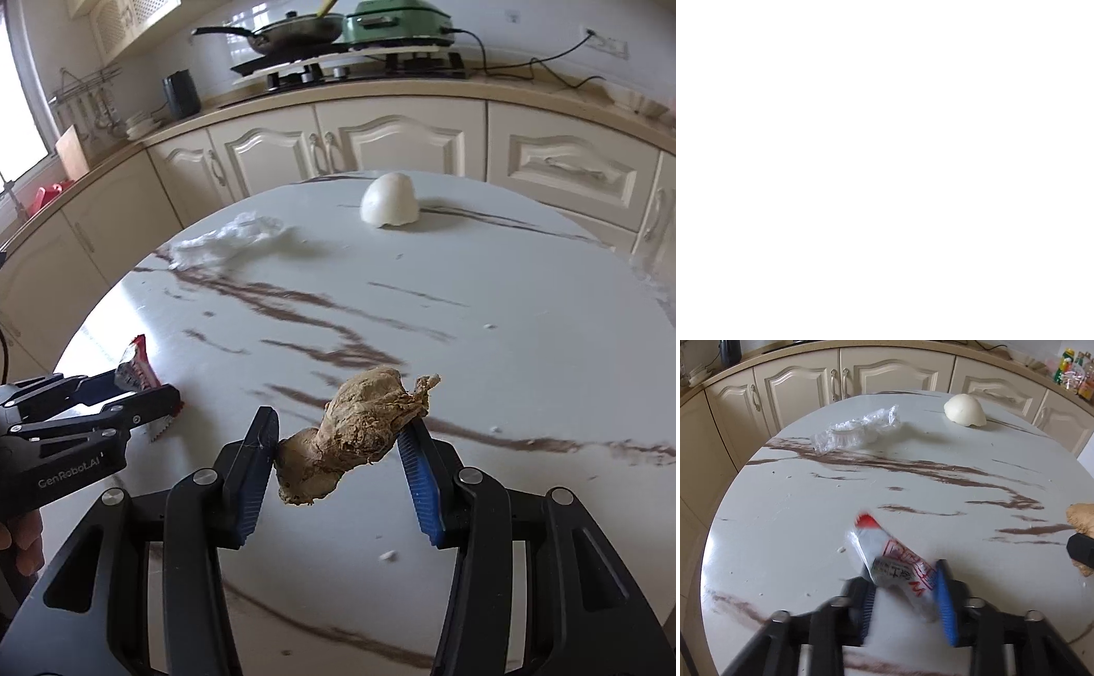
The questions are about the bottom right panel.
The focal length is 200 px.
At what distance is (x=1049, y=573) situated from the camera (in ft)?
0.392

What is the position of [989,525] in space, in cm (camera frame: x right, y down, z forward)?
(8.4, 1.4, 15.0)

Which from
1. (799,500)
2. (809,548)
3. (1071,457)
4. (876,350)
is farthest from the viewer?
(876,350)

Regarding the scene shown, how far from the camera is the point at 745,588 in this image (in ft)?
0.366

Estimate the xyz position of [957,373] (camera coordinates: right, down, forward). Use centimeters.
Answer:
(22.8, -47.3, 55.6)

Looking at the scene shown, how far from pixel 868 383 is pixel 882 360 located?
0.103 metres

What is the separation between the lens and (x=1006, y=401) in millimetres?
596

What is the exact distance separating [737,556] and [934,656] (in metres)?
0.158

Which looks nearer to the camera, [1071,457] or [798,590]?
[798,590]

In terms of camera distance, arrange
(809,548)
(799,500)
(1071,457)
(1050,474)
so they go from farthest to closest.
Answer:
(1071,457)
(1050,474)
(799,500)
(809,548)

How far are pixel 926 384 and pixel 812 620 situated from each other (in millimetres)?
745

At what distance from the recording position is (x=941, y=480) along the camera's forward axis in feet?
0.591

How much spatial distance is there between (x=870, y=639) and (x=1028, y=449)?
29.9 cm

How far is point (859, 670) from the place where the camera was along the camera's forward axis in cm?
8.6

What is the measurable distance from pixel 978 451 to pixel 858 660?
0.233m

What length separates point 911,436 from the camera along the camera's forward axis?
0.736 ft

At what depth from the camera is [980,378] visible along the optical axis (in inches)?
21.78

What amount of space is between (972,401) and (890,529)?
0.227m

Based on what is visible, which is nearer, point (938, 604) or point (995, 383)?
point (938, 604)

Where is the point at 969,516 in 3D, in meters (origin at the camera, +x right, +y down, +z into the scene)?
(0.067, 0.007, 0.155)

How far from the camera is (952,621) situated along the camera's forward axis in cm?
6.9

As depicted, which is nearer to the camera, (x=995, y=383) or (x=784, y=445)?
(x=784, y=445)

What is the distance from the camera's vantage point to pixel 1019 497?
17.0 cm
